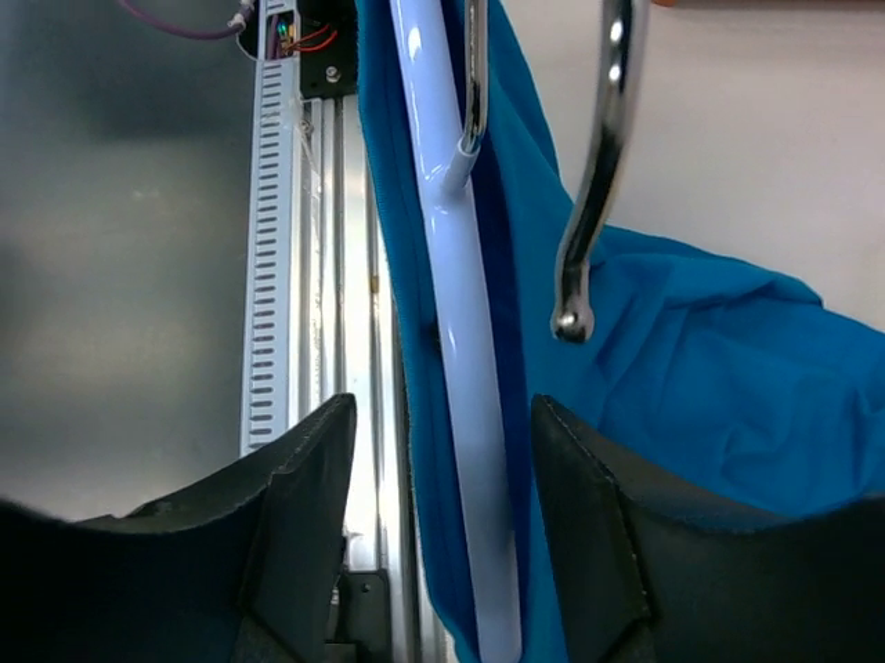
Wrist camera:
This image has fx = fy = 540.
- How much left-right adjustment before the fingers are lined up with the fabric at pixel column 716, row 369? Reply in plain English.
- Centering the tool tip on the fabric calls for a sideways translation of 18.0 cm right.
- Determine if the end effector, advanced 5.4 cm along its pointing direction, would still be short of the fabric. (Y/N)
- Y
